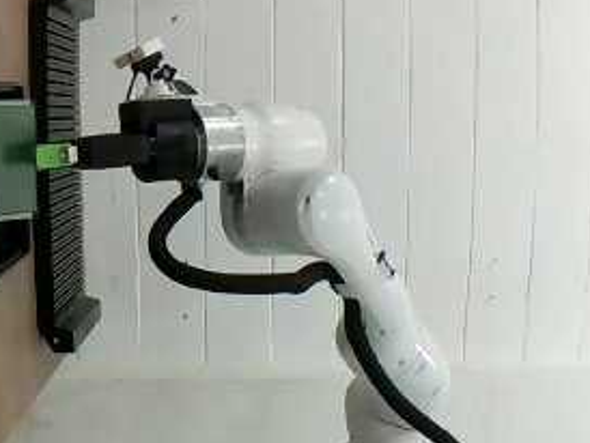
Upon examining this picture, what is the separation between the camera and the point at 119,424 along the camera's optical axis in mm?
2182

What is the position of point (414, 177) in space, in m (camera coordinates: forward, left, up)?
(2.100, -0.325, 0.121)

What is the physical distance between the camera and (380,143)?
2.086 metres

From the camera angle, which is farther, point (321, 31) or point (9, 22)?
point (321, 31)

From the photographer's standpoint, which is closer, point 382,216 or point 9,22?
point 9,22

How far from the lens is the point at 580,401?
2.202 meters

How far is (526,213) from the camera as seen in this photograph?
83.38 inches

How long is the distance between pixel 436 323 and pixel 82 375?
3.365 ft

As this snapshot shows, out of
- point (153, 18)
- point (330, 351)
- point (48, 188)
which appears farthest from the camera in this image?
point (330, 351)

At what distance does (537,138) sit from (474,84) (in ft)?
0.753

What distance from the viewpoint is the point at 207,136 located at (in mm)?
796

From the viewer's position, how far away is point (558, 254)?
213.6 centimetres

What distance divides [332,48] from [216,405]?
1.050m

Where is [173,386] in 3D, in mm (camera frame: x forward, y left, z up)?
(2172, 344, -470)

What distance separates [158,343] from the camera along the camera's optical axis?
2175 mm

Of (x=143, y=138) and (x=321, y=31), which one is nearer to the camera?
(x=143, y=138)

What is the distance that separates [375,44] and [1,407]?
5.031 ft

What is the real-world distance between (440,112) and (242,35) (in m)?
0.567

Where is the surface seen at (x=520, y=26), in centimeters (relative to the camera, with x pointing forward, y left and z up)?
(205.2, -62.4, 53.9)

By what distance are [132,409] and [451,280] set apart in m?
0.983

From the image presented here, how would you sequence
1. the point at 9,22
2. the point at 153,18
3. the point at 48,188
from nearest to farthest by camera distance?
the point at 9,22 → the point at 48,188 → the point at 153,18

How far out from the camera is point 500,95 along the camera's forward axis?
207.4cm

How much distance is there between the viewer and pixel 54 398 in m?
2.159
